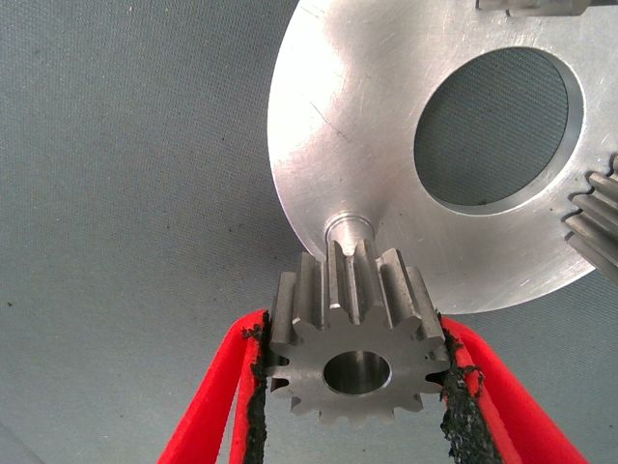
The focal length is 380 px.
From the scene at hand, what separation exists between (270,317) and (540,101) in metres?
0.10

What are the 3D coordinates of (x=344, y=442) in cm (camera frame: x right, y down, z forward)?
(1.6, 11.2, 20.4)

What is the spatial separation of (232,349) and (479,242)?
0.10 meters

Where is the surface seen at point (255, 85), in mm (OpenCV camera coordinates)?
(-18, -45, 110)

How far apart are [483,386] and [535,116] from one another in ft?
0.29

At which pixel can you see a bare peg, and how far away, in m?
(346,230), 0.122 m

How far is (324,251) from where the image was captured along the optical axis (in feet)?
0.44

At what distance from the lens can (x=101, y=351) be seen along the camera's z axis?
0.16 m

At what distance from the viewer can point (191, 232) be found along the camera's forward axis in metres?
0.14

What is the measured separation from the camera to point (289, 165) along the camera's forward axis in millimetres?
118

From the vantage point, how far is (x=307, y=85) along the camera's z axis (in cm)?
10.7

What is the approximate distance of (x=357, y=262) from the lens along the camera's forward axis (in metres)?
0.09

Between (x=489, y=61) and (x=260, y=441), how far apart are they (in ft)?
0.38

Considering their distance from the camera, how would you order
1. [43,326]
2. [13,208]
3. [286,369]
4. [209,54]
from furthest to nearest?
[43,326] → [13,208] → [209,54] → [286,369]

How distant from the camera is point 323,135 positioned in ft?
0.37

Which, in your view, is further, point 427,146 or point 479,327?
point 479,327

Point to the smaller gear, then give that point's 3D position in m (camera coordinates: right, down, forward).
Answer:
(348, 319), at (0.007, 0.017, 0.076)

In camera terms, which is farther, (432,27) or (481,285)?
(481,285)

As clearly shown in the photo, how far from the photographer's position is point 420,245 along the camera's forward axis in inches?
5.26

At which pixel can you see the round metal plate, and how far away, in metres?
[368,117], 0.111 metres
